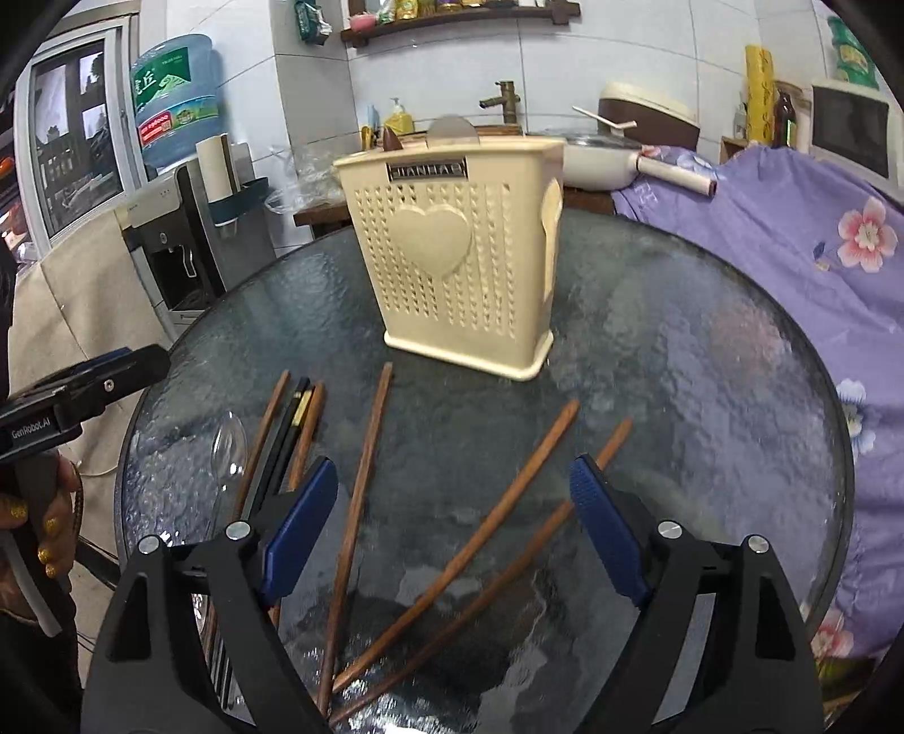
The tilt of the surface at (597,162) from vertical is 8°.
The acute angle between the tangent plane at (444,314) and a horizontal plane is 89°.
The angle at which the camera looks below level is 40°.
